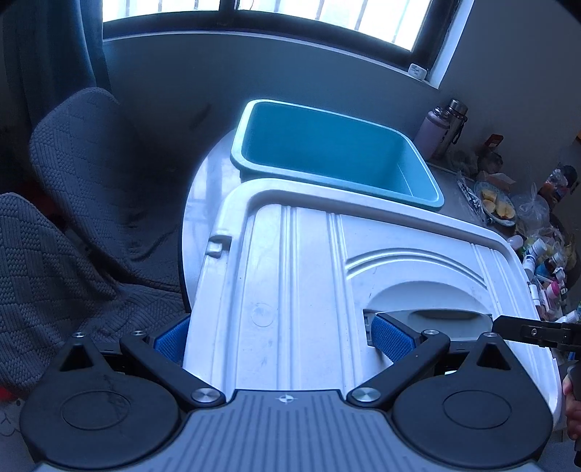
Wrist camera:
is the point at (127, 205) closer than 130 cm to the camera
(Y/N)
Y
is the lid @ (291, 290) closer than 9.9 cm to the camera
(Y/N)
N
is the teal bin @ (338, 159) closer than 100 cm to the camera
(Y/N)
Y
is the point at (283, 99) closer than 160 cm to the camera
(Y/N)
Y
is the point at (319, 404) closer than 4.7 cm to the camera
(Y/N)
N
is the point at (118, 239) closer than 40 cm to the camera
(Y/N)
N
